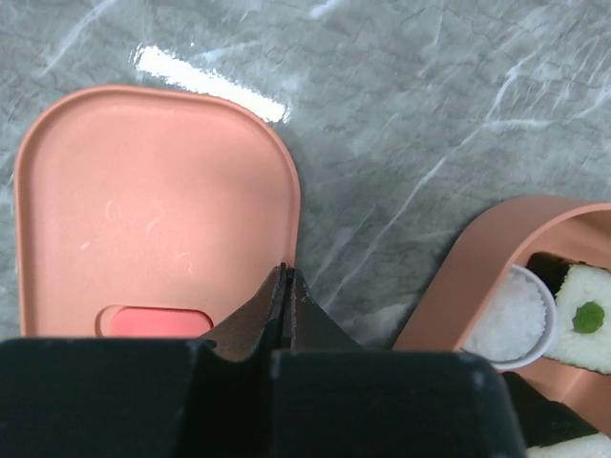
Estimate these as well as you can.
Input: At what distance from the camera does the point at <523, 26> appear? I need it in cm. No need to be exact.
Output: About 15 cm.
Input: what is distance of the point at <582, 206> to the camera
I need it in cm. No need to be exact.
Output: About 12 cm.
Input: Work out how far the point at <53, 219> is from the camera's viewpoint. I need it in cm. No need to be exact.
Output: About 15 cm.
